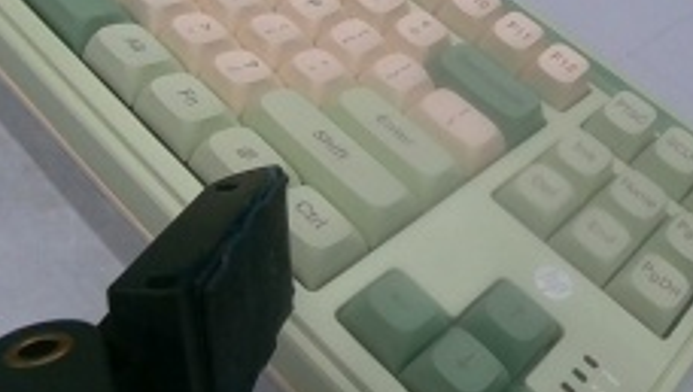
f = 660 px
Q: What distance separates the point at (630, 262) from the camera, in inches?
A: 6.4in
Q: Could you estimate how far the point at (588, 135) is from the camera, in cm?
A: 18.6cm
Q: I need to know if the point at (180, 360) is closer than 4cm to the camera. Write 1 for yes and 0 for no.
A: 0
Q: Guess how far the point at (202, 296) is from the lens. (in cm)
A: 7.2cm
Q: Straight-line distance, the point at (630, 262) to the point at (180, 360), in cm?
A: 12.9cm
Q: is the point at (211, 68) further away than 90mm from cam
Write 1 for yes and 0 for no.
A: 1
